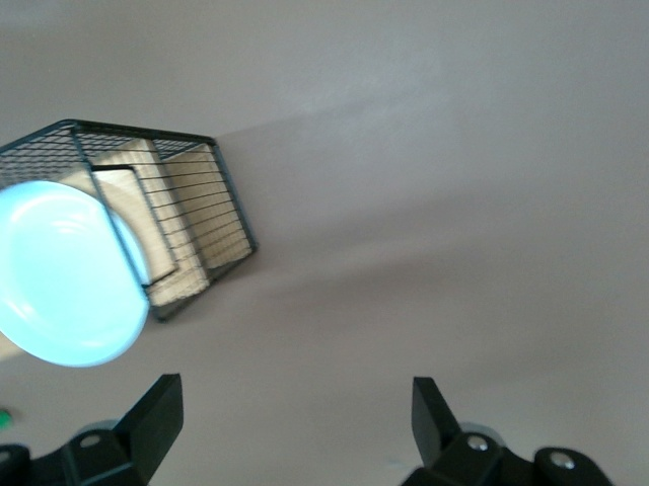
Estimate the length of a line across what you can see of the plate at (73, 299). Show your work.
True size ≈ 17.1 cm
Opposite edges: (74, 188), (74, 366)
Size in the image = 366 − 188 = 178 px
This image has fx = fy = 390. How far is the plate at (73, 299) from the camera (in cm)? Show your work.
Distance from the camera = focal length × true size / size in the image = 390 × 17.1 / 178 = 37.5 cm
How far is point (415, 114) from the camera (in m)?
0.468
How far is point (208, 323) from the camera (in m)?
0.564
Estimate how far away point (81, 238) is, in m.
0.357
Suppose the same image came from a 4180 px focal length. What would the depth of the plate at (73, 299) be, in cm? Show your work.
Distance from the camera = focal length × true size / size in the image = 4180 × 17.1 / 178 = 401.6 cm
